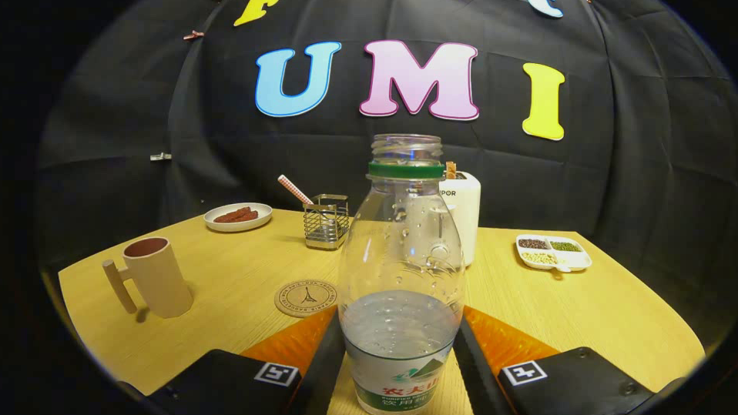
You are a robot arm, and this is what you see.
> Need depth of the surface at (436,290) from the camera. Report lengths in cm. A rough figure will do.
10 cm
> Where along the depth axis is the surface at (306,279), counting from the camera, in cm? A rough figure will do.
37 cm
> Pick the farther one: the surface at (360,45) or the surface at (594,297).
the surface at (360,45)
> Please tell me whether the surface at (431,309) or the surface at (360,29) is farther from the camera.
the surface at (360,29)
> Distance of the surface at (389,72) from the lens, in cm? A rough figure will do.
64 cm
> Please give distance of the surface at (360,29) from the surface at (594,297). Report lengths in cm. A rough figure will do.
98 cm
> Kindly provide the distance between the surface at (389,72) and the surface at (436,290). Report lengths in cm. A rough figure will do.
73 cm
